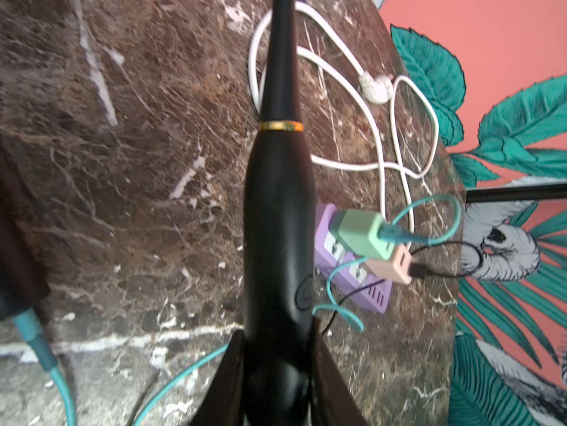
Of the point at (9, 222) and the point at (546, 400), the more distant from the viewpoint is the point at (546, 400).
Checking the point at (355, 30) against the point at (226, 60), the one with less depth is the point at (226, 60).
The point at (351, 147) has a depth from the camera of 318mm.
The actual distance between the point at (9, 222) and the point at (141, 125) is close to 83mm.
